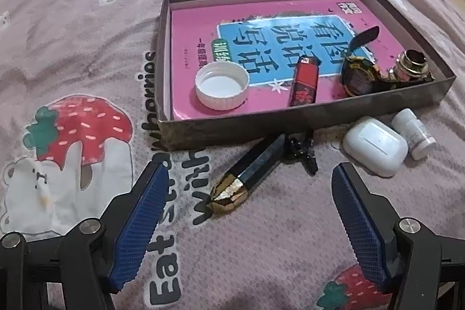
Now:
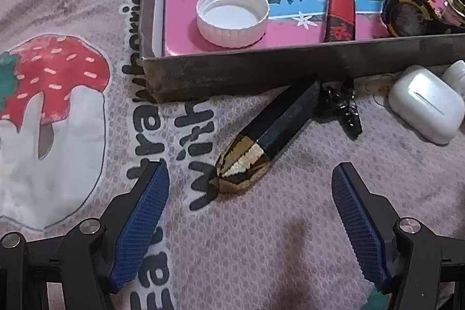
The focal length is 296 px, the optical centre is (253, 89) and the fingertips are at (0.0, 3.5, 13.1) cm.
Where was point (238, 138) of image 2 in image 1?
[225, 175]
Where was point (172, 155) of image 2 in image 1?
[180, 187]
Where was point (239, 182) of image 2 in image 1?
[226, 204]
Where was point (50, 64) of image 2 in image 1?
[84, 120]
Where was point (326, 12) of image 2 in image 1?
[294, 79]
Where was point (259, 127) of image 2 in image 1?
[240, 167]
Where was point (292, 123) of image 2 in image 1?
[263, 165]
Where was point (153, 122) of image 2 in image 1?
[166, 164]
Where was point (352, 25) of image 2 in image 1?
[314, 89]
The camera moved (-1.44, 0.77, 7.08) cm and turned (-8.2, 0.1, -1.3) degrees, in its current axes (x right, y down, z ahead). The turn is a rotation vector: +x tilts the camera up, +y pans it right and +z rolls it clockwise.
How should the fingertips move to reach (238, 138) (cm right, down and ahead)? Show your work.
In image 1: (225, 175)
Lens distortion: small
With the camera's turn undone = (225, 175) rotated by (8.2, -0.1, 1.3) degrees = (224, 130)
Disparity in x = 224 - 238 = -14 px
Pixels from centre = 224 - 253 = -29 px
Depth = (focal length × move right - pixels from centre × move ahead) / disparity = (296 × (-1.44) - (-29) × 7.08) / (-14) = (-426.24 - (-205.32)) / (-14) = -220.92 / (-14) = 15.8 cm
Right of the camera = (x - centre x) × depth / focal length = (238 - 253) × 15.8 / 296 = -0.8 cm
Down from the camera = (y - centre y) × depth / focal length = (138 - 89) × 15.8 / 296 = 2.6 cm
Offset = (right, down, depth) - fingertips = (-0.8, 2.6, 15.8) - (0.0, 3.5, 13.1) = (-0.8, -0.9, 2.7) cm
Is that point where the fingertips would close? no
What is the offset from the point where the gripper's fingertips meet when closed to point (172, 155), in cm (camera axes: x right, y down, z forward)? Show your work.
In image 1: (180, 187)
Lens distortion: too large to triangulate
Estimated depth ≈ 15.1 cm
Right of the camera ≈ -4.3 cm
Down from the camera ≈ 3.5 cm
Offset = (right, down, depth) - fingertips = (-4.3, 3.5, 15.1) - (0.0, 3.5, 13.1) = (-4.3, 0.0, 2.0) cm
Is that point where the fingertips would close? no
